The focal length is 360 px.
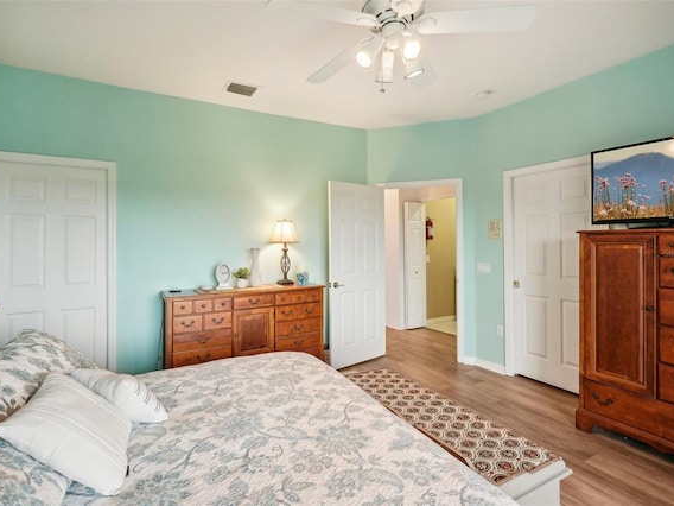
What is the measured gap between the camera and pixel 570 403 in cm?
305

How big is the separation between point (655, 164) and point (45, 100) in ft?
14.6

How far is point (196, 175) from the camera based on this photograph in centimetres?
338

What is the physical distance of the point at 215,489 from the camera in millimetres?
1018

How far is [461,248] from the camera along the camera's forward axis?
4.04m

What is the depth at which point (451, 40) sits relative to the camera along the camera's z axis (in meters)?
2.42

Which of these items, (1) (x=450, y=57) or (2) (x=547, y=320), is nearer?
(1) (x=450, y=57)

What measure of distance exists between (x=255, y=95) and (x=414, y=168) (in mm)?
1892

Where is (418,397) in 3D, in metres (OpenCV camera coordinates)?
(0.63, 1.12, 2.86)

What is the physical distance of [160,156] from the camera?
3211mm

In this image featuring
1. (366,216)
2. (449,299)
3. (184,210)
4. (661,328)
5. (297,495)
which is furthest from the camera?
(449,299)

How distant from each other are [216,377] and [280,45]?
2.13m

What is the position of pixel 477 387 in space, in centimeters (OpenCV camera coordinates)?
(128, 123, 336)

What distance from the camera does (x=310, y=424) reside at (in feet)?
4.53

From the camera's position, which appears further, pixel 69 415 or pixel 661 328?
pixel 661 328

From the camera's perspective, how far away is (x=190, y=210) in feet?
11.0

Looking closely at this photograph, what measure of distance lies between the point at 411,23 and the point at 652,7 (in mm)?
1510

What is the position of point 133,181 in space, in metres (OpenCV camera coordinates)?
(-1.76, -0.62, 3.10)

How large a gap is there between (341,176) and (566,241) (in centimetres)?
232

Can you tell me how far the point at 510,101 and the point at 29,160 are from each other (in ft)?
13.6

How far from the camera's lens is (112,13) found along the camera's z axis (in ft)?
6.84

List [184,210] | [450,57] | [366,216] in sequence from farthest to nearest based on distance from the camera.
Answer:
1. [366,216]
2. [184,210]
3. [450,57]

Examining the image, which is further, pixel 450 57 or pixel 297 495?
pixel 450 57
